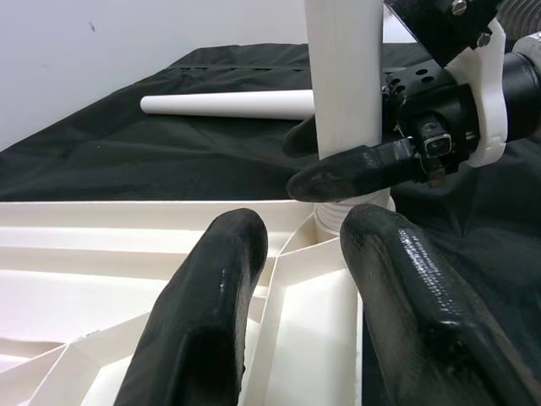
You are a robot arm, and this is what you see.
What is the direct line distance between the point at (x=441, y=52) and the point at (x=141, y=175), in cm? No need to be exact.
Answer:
Just about 28 centimetres.
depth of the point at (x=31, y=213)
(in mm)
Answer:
Somewhere near 276 millimetres.
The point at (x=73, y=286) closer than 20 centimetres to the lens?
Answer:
No.
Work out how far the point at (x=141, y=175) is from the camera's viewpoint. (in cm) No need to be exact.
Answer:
It's 33 centimetres away.
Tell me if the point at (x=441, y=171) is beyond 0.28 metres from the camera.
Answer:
No.
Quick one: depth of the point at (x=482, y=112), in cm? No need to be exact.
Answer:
Somewhere near 17 centimetres.
